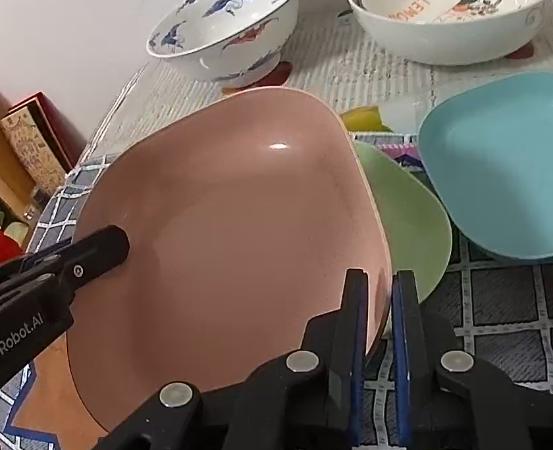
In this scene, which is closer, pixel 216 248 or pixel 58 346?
pixel 216 248

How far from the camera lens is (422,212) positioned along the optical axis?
0.211 meters

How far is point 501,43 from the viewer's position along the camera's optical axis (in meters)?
0.254

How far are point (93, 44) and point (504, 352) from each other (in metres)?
0.682

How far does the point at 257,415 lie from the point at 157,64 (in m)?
0.567

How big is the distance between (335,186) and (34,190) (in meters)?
0.673

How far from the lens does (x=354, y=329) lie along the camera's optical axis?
91 mm

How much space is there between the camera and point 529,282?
192mm

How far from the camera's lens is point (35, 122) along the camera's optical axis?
2.246 feet

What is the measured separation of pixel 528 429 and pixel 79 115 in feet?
2.707

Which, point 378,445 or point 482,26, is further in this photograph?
point 482,26

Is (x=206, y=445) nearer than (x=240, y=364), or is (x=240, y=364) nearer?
(x=206, y=445)

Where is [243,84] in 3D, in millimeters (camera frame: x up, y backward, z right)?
(148, -417, -40)

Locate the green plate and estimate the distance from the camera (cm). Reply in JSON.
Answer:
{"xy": [414, 225], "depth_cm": 21.0}

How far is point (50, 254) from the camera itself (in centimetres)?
16.2

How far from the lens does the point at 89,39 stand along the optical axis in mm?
571

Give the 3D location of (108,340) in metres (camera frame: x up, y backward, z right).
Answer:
(-0.055, -0.175, -0.081)

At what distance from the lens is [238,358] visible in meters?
0.167
